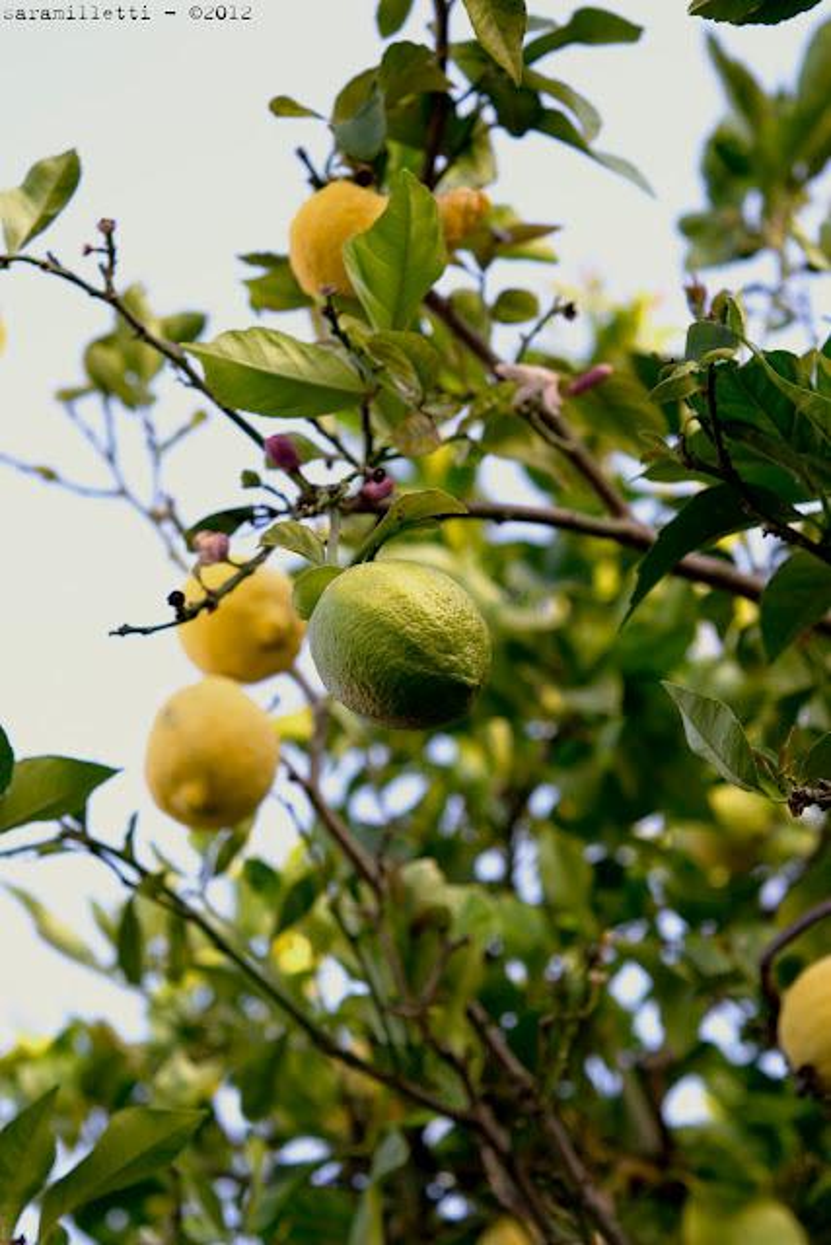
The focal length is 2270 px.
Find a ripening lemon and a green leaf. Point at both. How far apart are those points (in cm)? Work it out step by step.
Ripening lemon: pixel (399, 644), depth ≈ 81.6 cm
Green leaf: pixel (279, 374), depth ≈ 93.8 cm
Offset across the image ≈ 12.2 cm
Depth offset = 93.8 - 81.6 = 12.2 cm
Straight-line distance = √(offset across the image² + depth offset²) = √(12.2² + 12.2²) = 17.3 cm
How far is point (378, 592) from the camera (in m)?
0.822
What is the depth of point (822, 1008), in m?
1.075
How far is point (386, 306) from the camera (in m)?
0.957
